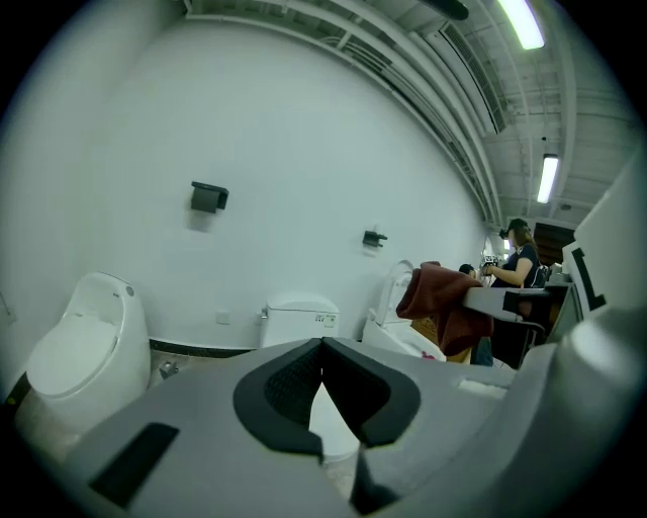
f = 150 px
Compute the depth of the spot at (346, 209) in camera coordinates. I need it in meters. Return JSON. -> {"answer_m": 1.057}
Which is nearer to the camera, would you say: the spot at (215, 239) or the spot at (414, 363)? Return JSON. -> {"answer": "spot at (414, 363)"}
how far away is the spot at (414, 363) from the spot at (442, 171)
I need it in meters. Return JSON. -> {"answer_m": 2.376}
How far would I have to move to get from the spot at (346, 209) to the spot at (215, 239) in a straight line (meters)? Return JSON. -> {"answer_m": 0.864}
